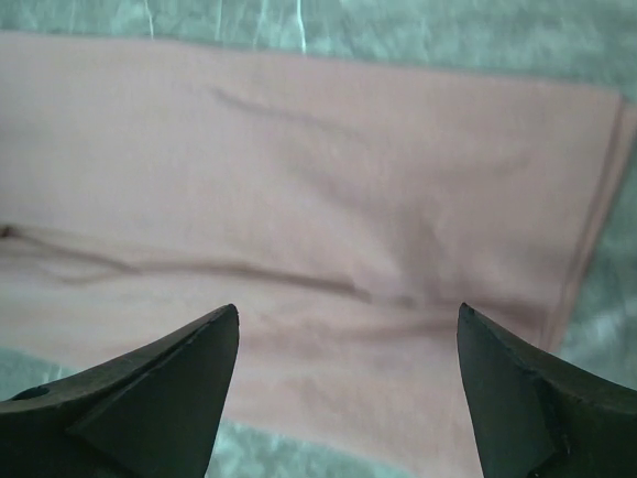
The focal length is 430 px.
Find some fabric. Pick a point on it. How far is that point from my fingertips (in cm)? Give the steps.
Where the fingertips would meet: at (345, 316), depth: about 14.9 cm
Fabric: at (341, 198), depth: about 24.0 cm
Forward = object depth - fingertip depth = 24.0 - 14.9 = 9.1 cm
Right of the fingertips: about -0.5 cm
Down from the fingertips: about -5.3 cm
Straight-line distance = sqrt(forward^2 + right^2 + down^2) = sqrt(9.1^2 + (-0.5)^2 + (-5.3)^2) = 10.5 cm
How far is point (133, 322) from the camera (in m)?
0.31
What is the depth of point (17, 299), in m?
0.34
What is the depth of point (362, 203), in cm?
23.7
